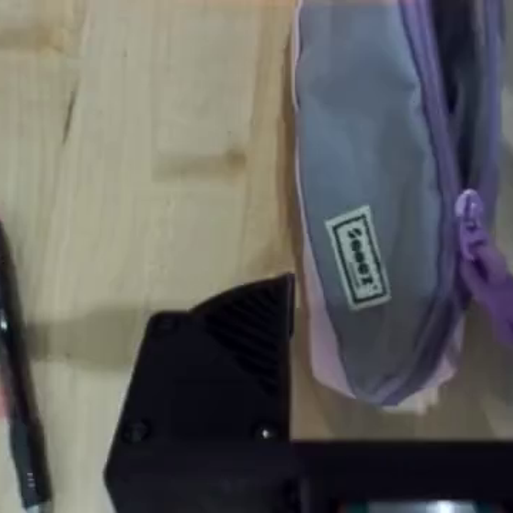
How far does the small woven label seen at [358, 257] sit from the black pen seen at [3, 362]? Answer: 160 millimetres
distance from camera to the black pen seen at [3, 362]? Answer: 226 millimetres
